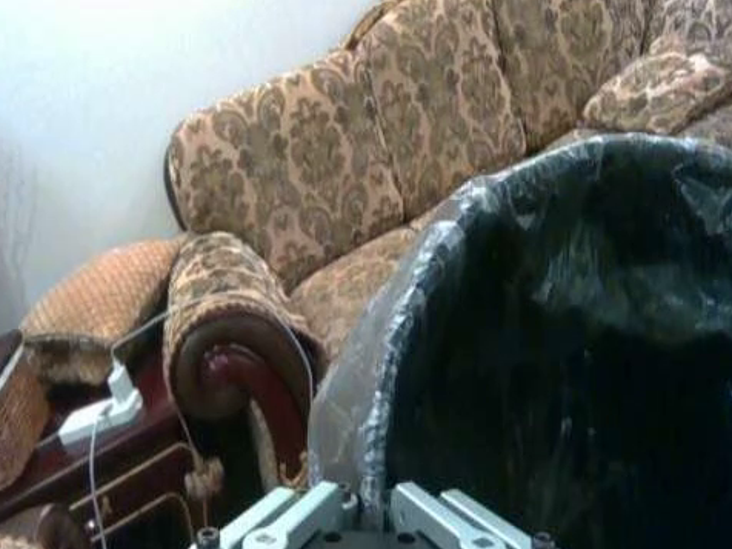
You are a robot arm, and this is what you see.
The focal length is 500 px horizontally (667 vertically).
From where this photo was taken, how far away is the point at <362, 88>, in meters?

~1.837 m

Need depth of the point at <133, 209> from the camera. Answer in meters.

~1.885 m

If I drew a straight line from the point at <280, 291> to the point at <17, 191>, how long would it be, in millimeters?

~1045 mm

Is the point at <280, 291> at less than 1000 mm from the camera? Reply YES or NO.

NO

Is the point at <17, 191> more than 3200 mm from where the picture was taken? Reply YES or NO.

NO

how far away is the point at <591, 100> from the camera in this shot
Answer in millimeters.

~1977 mm

